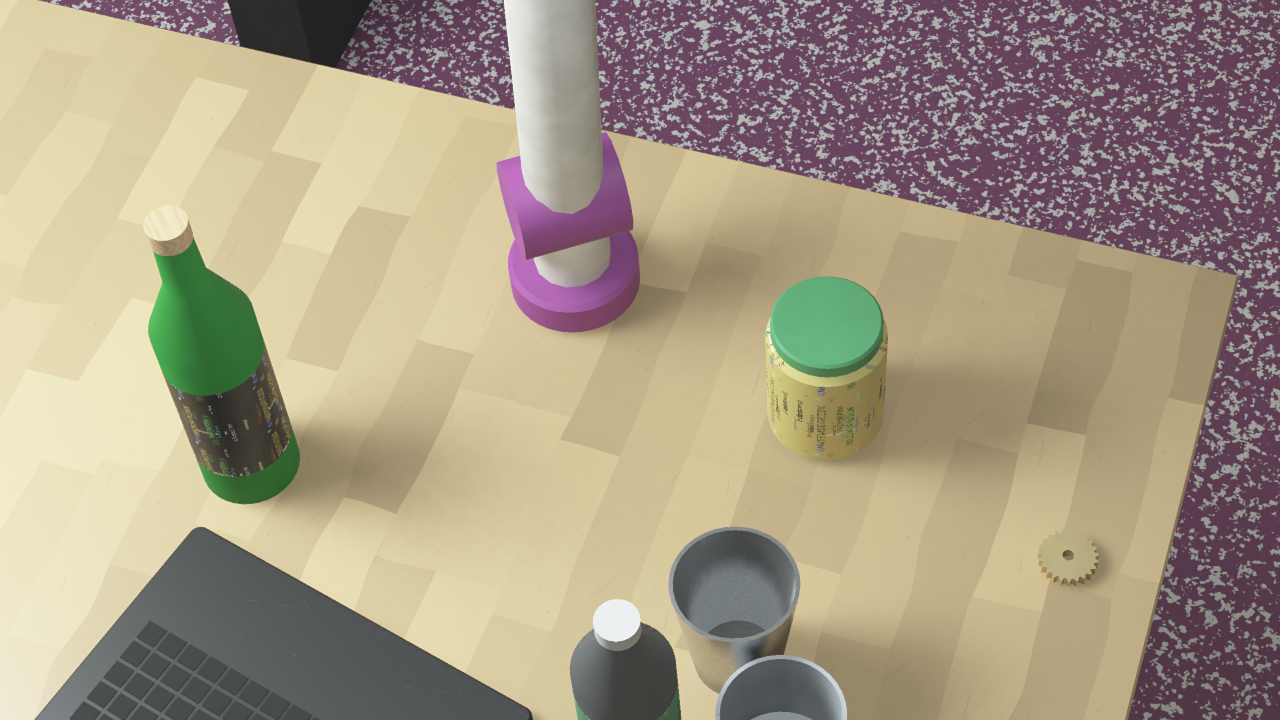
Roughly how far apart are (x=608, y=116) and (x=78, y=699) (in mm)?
1342

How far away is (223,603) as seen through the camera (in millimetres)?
1758

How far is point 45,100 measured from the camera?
81.28 inches

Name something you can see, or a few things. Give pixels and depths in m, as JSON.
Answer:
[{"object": "jar", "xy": [826, 368], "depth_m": 1.711}]

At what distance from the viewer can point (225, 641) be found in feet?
5.71

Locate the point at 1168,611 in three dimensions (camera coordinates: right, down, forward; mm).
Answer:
(547, 260, 2470)

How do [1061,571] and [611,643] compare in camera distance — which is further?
[1061,571]

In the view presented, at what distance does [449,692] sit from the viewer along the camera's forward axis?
1.71 metres

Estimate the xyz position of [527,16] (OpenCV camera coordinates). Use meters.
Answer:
(-0.074, -0.226, 1.567)

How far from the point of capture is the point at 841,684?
1706 mm

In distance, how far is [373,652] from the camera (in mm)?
1728

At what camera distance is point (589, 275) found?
1870 mm

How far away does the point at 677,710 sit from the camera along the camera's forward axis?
5.213ft

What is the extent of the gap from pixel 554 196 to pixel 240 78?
0.43m

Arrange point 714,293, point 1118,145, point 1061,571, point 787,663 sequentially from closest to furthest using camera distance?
point 787,663 → point 1061,571 → point 714,293 → point 1118,145

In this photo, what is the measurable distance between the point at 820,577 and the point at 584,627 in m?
0.18

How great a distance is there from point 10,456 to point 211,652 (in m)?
0.26

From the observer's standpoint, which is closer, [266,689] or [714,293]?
[266,689]
